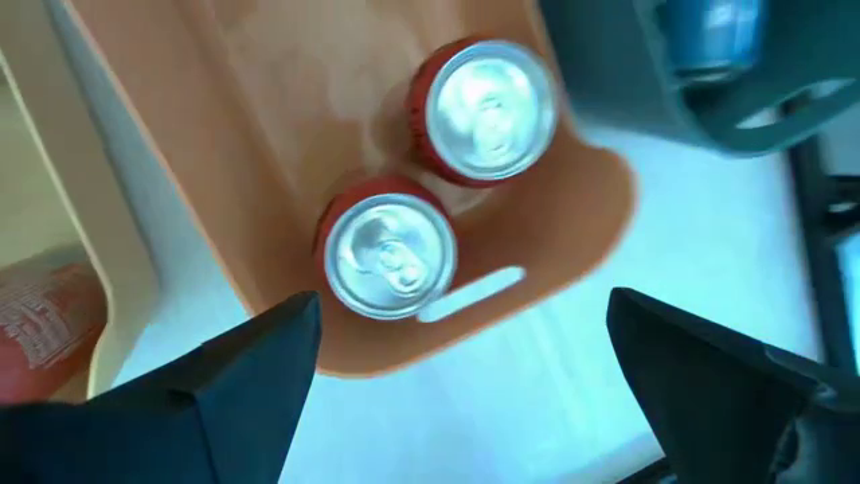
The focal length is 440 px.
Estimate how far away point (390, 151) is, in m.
0.288
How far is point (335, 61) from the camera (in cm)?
27.0
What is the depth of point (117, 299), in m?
0.208
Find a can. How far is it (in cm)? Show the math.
Position in the image: (481, 105)
Opposite edges: (482, 38), (482, 186)
Span in the image = 186 - 38 = 148 px
Actual span ≈ 5.6 cm
Depth = focal length × actual span / span in the image = 440 × 5.6 / 148 = 16.6 cm
